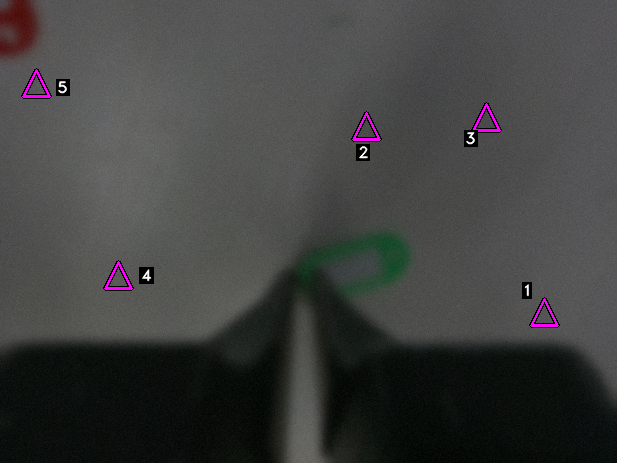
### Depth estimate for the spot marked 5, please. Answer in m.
0.129 m

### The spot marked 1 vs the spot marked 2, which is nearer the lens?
the spot marked 2

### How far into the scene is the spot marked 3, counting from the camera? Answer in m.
0.146 m

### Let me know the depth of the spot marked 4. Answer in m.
0.154 m

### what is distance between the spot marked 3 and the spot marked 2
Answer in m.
0.048 m

